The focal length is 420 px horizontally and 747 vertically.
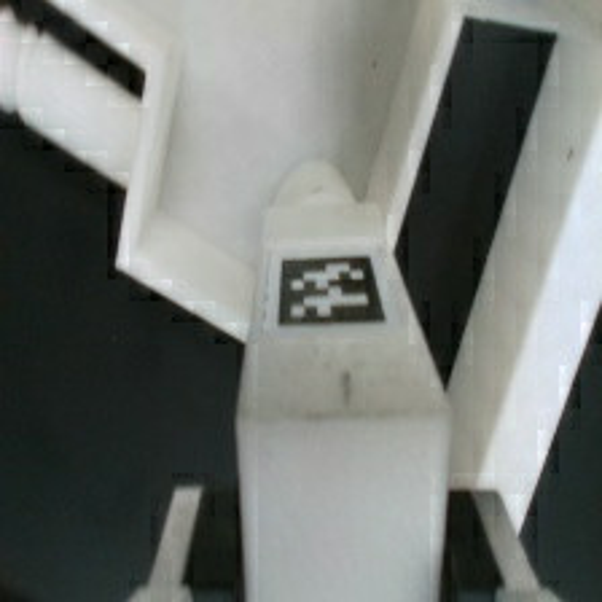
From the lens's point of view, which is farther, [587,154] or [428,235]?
[428,235]

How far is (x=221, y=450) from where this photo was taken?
0.518 feet

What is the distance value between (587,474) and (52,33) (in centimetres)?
21.8

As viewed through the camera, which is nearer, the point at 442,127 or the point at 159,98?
the point at 159,98

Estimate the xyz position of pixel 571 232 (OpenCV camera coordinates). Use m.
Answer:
(0.079, -0.011, 0.126)

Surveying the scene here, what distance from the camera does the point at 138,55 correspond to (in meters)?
0.109

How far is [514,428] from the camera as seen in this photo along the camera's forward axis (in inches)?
5.37

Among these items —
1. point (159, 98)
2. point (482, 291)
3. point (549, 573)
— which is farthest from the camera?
point (549, 573)

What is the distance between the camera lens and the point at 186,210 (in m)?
0.141

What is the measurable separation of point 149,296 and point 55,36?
0.052 m

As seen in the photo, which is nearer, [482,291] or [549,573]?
[482,291]

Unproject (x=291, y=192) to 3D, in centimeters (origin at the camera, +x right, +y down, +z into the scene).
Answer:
(-0.5, -1.9, 14.0)

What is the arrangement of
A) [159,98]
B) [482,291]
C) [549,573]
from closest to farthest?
1. [159,98]
2. [482,291]
3. [549,573]

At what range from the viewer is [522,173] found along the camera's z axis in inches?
5.72

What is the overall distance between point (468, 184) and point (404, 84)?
0.116 feet

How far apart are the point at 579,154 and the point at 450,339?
0.178 feet

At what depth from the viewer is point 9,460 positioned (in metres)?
0.150

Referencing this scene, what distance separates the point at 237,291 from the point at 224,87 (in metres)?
0.037

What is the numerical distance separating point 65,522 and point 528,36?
190mm

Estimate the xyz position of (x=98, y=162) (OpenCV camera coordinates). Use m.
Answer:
(-0.060, -0.022, 0.124)

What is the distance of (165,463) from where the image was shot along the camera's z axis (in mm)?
157

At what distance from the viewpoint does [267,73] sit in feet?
0.444

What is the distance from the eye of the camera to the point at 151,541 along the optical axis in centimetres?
16.2
